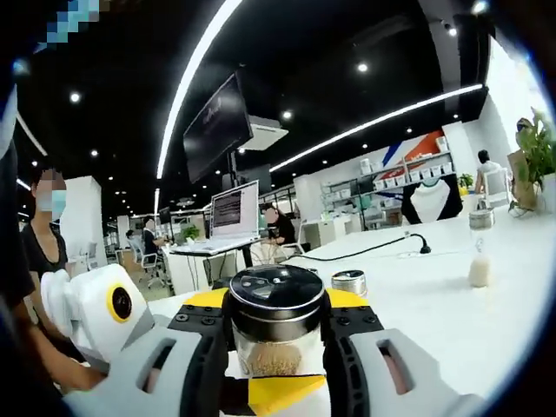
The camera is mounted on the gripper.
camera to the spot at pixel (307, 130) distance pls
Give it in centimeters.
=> 405.4cm
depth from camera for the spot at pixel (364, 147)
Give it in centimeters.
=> 489.5cm
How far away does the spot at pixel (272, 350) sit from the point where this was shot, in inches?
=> 3.1in
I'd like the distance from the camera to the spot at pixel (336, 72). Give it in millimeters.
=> 2167mm
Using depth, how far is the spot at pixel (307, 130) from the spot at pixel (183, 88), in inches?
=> 122.3in
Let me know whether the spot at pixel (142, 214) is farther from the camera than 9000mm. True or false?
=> False
